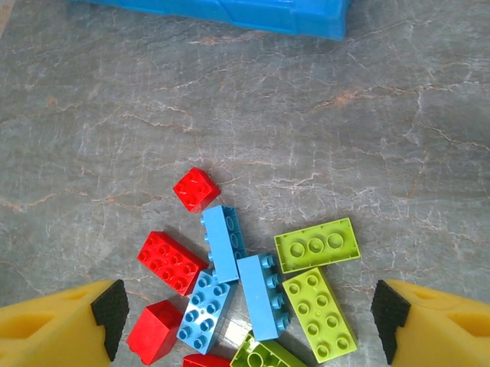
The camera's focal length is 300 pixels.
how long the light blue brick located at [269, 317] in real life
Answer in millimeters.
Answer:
63 mm.
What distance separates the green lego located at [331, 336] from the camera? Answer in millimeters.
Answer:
223 mm.
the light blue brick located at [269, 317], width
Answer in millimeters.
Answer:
32 mm.
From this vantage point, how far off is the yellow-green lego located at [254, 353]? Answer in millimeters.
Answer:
237 mm.
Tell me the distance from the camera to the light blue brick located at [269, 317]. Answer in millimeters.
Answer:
228 mm.
